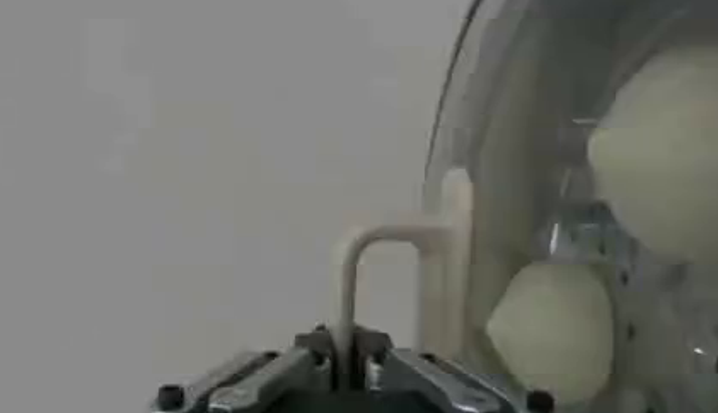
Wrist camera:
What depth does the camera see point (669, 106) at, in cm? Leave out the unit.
19.9
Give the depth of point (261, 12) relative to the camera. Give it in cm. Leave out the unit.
47.1
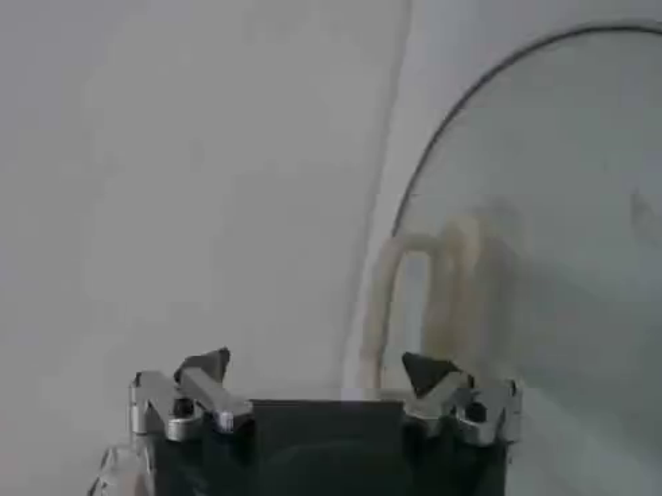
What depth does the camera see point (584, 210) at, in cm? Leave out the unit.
19.3
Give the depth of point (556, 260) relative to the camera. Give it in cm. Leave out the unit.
20.6
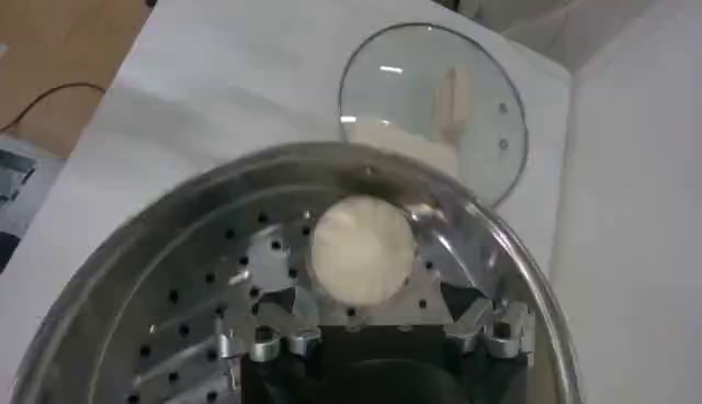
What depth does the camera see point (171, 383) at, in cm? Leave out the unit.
22.2
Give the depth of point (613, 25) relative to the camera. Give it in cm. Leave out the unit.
53.2
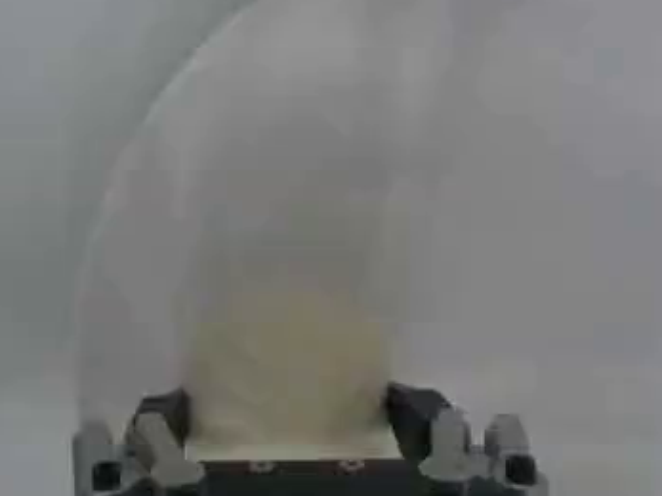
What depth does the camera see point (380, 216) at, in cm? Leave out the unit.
23.4
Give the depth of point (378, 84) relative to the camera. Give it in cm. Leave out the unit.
22.7
